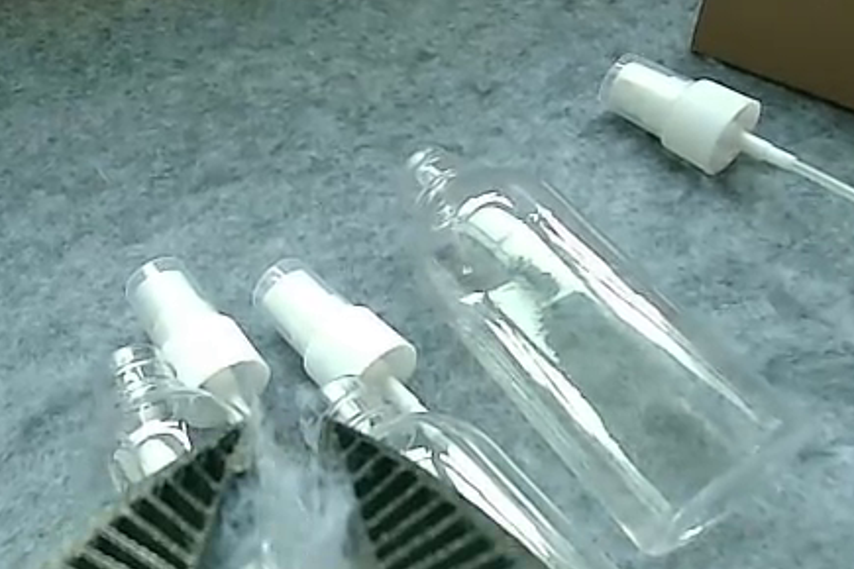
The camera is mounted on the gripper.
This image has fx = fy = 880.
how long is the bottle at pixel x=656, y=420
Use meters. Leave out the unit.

0.130

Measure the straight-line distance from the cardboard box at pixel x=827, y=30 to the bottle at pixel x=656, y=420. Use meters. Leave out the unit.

0.136

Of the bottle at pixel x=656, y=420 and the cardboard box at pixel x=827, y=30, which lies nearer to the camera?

bottle

